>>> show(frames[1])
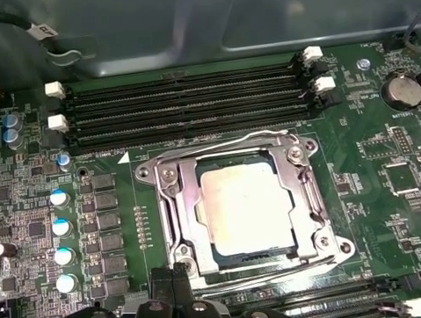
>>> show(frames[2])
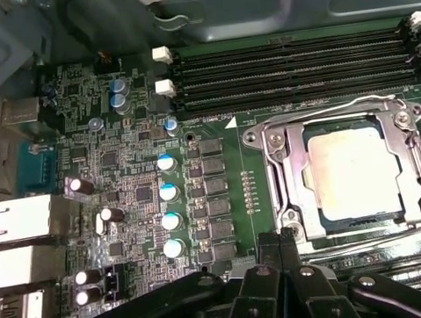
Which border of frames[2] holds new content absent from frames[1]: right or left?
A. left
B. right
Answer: A.
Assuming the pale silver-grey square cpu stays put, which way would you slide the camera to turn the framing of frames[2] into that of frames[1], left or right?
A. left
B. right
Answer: B.
